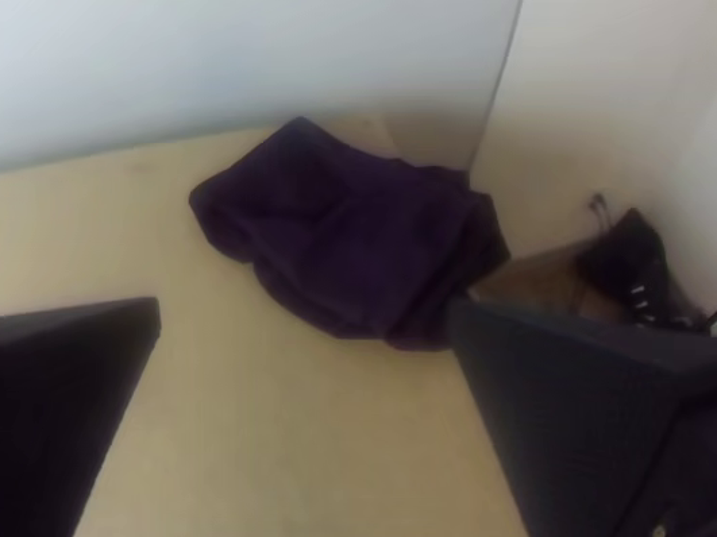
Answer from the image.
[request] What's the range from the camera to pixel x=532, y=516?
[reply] Approx. 7.9 cm.
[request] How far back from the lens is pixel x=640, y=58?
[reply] Approx. 84.5 cm.
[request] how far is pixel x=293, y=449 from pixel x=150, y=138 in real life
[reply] Approx. 52.0 cm.
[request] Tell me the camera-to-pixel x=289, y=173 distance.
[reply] Approx. 46.3 cm.
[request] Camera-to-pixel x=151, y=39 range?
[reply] Approx. 51.1 cm.
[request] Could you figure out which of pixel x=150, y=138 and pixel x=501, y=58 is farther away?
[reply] Pixel x=501, y=58.
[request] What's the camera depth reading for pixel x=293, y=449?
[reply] Approx. 35.2 cm.
